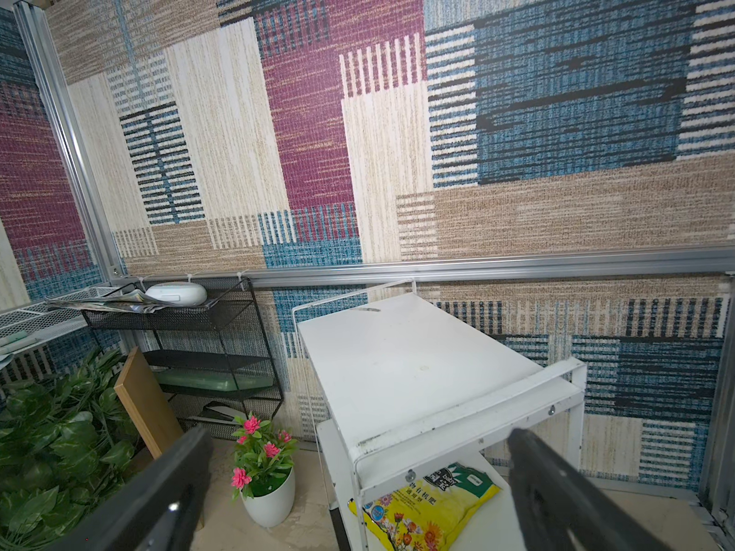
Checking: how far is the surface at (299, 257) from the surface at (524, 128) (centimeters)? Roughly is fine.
44 cm.
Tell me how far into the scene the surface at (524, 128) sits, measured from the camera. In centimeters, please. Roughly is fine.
47 cm.
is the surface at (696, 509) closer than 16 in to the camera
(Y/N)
N.
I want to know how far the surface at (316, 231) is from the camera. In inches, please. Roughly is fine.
24 in.
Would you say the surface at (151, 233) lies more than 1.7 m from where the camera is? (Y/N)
N.
